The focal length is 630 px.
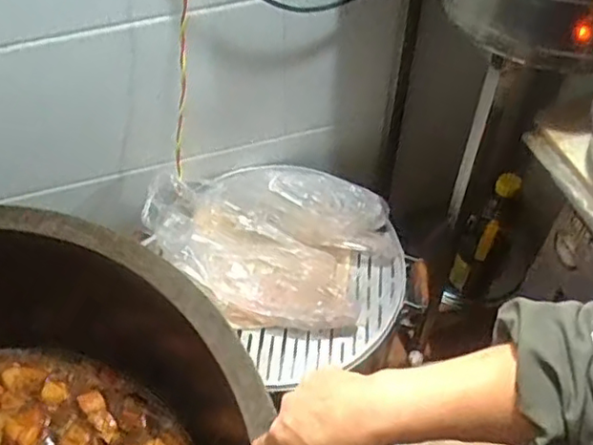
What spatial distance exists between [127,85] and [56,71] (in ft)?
0.367

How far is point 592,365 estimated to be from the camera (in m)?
0.392

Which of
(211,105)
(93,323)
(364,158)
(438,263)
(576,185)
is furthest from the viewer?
(438,263)

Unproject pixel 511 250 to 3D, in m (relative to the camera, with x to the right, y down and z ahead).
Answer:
(0.469, 0.062, 1.397)

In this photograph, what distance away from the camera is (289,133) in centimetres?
136.5

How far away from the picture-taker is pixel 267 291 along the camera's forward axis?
1053 mm

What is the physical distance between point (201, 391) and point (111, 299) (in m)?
0.193

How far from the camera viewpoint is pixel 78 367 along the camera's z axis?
2.968ft

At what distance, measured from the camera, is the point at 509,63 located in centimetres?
81.7

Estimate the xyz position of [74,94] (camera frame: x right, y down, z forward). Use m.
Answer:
(-0.368, -0.212, 1.037)

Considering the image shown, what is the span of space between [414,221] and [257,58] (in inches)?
27.40

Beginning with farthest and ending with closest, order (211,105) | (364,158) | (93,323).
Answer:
(364,158)
(211,105)
(93,323)

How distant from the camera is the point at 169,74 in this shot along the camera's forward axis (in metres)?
1.008

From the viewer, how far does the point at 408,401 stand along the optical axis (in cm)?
44.9

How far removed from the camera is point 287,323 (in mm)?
1030

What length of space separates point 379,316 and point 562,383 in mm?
699

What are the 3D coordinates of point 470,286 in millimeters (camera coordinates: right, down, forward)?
(419, 156, 1541)

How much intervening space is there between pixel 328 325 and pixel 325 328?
12 mm

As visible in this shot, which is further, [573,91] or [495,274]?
[495,274]

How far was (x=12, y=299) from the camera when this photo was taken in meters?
0.948

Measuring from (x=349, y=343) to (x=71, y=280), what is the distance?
1.483 ft

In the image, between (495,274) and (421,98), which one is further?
(495,274)

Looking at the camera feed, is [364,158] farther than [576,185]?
Yes
